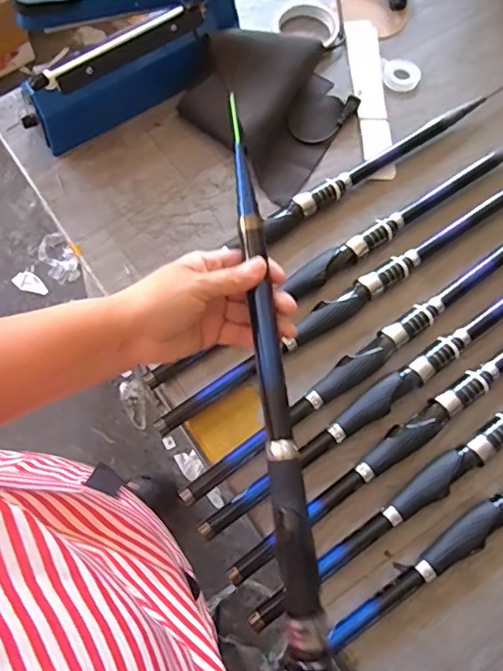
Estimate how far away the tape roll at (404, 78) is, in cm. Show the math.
Edges: (382, 76), (421, 76)
True size ≈ 5.3 cm
Size in pixels = 421 - 382 = 39 px
Focal length ≈ 540 px
Distance = focal length · true size / size in pixels = 540 · 5.3 / 39 = 73.4 cm
